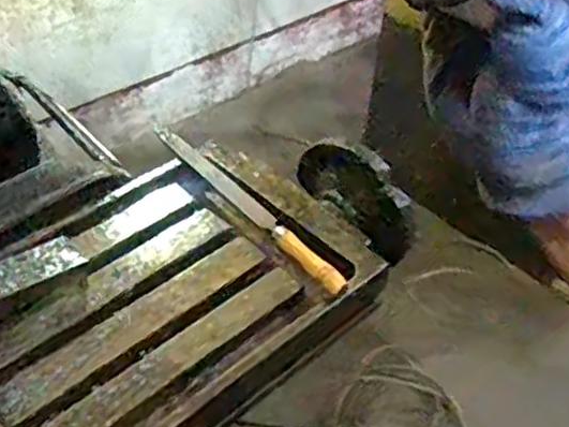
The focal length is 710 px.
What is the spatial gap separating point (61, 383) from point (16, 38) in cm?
142.8

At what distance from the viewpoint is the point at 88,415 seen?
19.93 inches

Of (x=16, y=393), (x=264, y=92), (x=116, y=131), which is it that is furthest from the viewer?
(x=264, y=92)

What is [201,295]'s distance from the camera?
58.1 cm

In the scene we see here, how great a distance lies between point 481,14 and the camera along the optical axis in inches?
9.48

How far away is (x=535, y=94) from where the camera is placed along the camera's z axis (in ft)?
0.820

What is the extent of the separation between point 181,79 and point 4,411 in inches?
73.16

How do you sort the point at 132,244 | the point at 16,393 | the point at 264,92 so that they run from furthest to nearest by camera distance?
the point at 264,92 → the point at 132,244 → the point at 16,393

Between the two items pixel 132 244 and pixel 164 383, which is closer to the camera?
pixel 164 383

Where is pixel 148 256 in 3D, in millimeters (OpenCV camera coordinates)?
(-121, 39, 622)

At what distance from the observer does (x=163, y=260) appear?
62.6cm

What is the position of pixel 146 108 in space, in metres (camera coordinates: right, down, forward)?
(-0.435, -0.328, 2.197)

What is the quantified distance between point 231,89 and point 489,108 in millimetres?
2159

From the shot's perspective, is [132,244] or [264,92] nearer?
[132,244]

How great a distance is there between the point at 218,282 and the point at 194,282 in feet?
0.073

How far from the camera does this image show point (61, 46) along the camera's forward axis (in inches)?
73.04

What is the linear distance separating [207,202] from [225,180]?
1.21 inches

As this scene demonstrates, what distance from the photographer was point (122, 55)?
203.8cm

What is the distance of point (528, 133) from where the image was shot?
265 millimetres

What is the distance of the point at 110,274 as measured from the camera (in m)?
0.600

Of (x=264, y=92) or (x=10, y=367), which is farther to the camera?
(x=264, y=92)

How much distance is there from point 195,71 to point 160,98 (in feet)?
0.483

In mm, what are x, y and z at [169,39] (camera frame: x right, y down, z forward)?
(-351, -531, 2136)
